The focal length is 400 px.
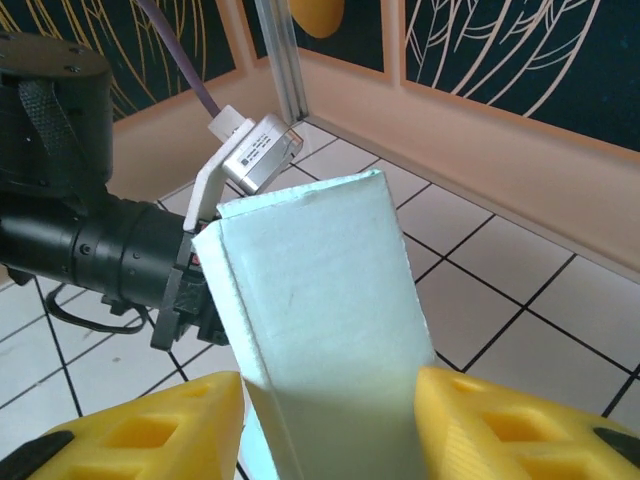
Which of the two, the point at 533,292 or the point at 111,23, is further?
the point at 111,23

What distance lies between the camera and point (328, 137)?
683mm

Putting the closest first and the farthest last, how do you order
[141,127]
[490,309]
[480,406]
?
1. [480,406]
2. [490,309]
3. [141,127]

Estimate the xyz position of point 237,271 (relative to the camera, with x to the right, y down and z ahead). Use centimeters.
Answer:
(-1.7, 0.6, 8.1)

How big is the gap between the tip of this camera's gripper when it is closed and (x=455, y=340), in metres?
0.325

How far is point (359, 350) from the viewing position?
0.090m

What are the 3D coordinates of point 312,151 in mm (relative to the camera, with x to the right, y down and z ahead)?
(-12, -155, 662)

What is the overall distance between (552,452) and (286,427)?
0.163ft

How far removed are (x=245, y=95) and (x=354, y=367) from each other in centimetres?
71.1

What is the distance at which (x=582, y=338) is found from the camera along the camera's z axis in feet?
1.194

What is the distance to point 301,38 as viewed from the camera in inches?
26.59

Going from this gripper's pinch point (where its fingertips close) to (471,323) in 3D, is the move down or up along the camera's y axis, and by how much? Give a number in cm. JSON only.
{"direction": "down", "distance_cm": 4.5}

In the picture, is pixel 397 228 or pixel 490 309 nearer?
pixel 397 228

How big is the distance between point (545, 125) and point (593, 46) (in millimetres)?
86

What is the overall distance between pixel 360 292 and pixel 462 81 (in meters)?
0.463

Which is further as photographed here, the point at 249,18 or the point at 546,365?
the point at 249,18

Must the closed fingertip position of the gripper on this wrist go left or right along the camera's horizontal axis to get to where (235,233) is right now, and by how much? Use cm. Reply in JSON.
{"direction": "left", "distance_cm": 1.9}

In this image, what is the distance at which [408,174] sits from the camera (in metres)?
0.576

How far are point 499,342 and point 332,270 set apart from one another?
0.345 meters

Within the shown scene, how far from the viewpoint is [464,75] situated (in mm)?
464

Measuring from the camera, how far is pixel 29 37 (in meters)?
0.184

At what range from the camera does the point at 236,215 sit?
0.081 m

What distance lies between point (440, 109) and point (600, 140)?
0.637 feet

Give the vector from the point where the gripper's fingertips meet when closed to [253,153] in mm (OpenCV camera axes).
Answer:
(-37, -82, 116)

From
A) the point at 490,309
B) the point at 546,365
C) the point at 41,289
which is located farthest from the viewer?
the point at 41,289

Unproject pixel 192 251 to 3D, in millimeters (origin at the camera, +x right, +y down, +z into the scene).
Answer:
(-62, 4, 192)

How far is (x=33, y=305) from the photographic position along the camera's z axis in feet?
1.679
